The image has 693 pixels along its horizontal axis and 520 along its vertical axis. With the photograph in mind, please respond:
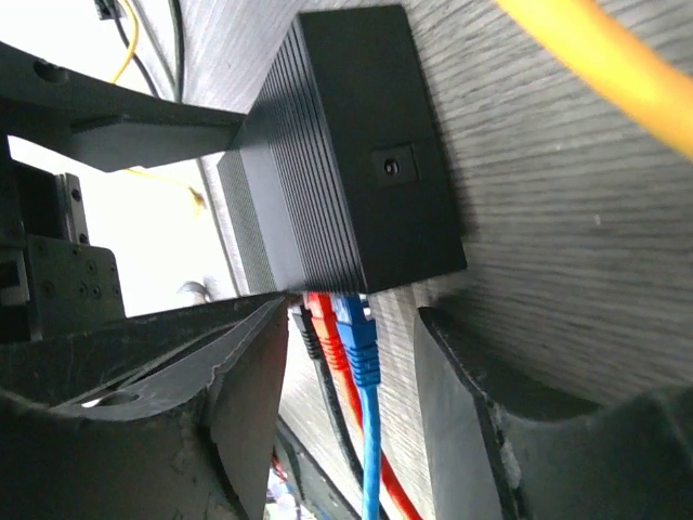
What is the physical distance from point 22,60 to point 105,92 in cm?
2.4

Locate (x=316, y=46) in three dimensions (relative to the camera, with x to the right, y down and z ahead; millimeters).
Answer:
(-7, -48, 104)

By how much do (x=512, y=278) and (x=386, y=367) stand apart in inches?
3.84

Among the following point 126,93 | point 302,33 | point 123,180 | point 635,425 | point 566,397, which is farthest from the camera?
point 123,180

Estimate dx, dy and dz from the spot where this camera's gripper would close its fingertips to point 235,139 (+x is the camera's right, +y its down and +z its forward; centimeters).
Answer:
(-4.5, -6.7, 4.3)

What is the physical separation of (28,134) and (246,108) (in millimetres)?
112

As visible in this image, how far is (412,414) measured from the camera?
187mm

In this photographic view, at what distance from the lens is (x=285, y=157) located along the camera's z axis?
0.14 meters

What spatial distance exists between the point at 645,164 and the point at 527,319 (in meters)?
0.05

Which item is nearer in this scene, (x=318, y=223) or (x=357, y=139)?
(x=357, y=139)

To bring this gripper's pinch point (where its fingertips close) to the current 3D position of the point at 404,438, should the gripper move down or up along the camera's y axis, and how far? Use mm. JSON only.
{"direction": "down", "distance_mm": 60}

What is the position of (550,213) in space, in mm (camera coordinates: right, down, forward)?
(41, -9, 93)

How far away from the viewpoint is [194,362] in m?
0.10

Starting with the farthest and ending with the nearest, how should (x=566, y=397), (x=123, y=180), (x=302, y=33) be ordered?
(x=123, y=180), (x=302, y=33), (x=566, y=397)

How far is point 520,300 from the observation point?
109mm

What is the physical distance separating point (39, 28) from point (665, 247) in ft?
2.83

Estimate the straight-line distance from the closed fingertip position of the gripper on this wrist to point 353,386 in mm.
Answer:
40

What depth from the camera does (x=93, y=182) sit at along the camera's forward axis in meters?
0.73

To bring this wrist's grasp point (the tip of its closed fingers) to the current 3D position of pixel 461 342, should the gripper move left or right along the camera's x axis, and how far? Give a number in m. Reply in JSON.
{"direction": "right", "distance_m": 0.027}

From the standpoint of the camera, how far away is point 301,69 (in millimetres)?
109

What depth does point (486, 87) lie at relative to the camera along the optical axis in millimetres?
97

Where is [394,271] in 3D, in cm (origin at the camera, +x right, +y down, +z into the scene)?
(1.1, 0.3, 10.9)

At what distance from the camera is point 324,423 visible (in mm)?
329

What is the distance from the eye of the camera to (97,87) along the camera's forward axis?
15.9 cm

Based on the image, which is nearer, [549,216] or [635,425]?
[635,425]

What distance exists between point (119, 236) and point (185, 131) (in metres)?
0.64

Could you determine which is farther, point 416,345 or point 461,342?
point 416,345
